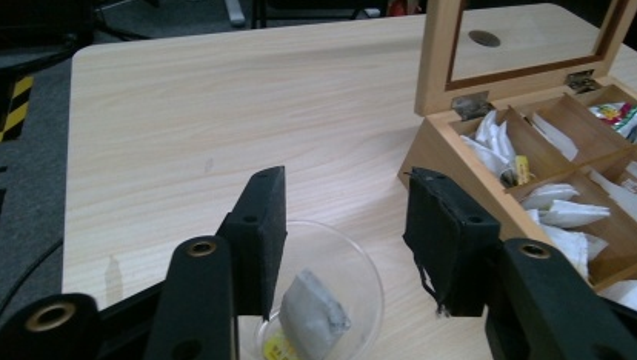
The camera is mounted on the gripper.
Input: How far off is the yellow tag at pixel (279, 348) from whoever took this picture?
Output: Roughly 20.8 cm.
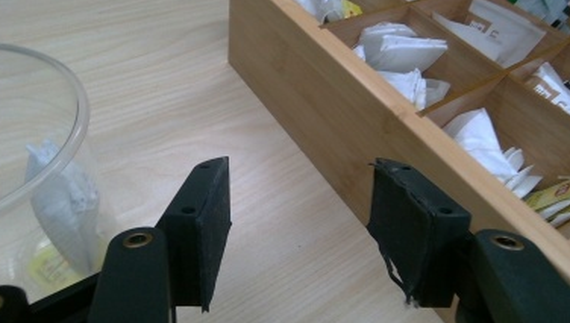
Input: How far off is the box wall at pixel (332, 100) from whoever took this picture?
Output: Roughly 17.4 cm.
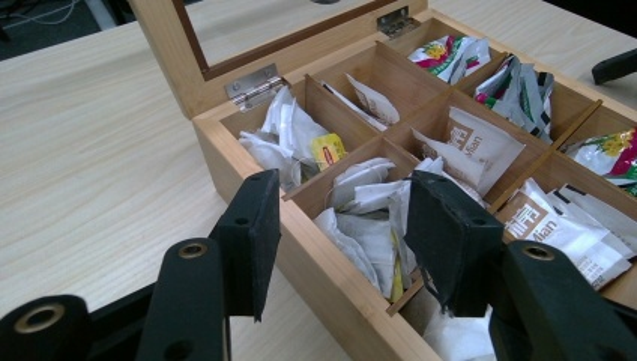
Input: How far off is the surface at (11, 104) from whoever took this picture?
Output: Roughly 30.3 cm.
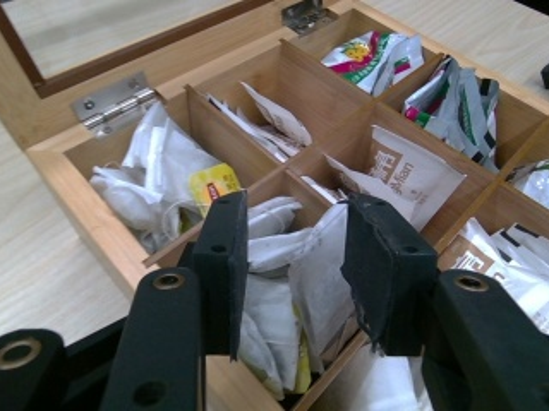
Input: How far off is the white tea sachet at pixel (319, 274) from whoever took this picture?
Output: Roughly 12.6 cm.
